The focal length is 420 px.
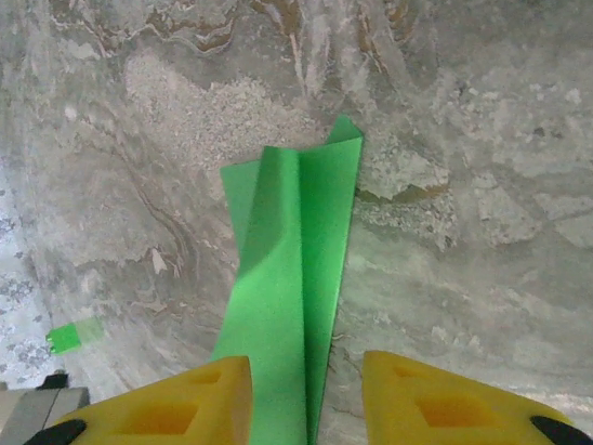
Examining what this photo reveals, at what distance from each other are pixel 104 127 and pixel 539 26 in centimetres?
30.0

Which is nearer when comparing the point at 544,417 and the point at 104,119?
the point at 544,417

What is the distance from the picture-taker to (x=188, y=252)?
0.255m

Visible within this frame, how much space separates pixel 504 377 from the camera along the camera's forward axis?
12.0 centimetres

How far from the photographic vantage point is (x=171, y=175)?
0.250m

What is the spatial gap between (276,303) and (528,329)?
0.325 feet

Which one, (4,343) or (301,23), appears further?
(4,343)

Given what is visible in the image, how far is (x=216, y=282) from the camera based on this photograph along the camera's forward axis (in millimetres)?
237

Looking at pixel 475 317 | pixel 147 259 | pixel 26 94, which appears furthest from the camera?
pixel 26 94

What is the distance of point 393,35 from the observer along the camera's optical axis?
12.1 cm

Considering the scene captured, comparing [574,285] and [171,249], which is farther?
[171,249]

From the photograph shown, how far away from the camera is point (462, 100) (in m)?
0.111

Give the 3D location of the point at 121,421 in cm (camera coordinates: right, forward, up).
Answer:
(-2.7, 6.6, -3.1)

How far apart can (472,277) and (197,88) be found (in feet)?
0.508

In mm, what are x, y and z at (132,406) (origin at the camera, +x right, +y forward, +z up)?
(-27, 71, -31)

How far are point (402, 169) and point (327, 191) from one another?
0.032m

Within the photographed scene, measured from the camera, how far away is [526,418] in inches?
2.49

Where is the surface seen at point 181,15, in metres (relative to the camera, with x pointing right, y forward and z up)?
(-0.056, 0.204, 0.101)

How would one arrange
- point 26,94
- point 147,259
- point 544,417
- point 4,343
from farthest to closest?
point 4,343 → point 26,94 → point 147,259 → point 544,417

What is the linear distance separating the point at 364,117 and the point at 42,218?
22.12 inches

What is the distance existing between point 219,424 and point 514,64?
100 mm

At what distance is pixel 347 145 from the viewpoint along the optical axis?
0.142 meters

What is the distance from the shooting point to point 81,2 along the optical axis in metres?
0.296
